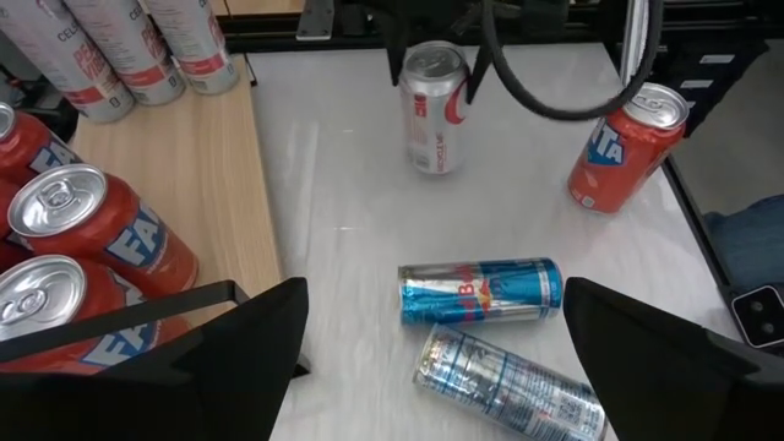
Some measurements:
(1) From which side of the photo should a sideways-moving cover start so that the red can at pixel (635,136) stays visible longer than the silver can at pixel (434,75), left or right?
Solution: Left.
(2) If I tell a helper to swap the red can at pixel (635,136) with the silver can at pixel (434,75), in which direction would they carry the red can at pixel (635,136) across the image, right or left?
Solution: Left.
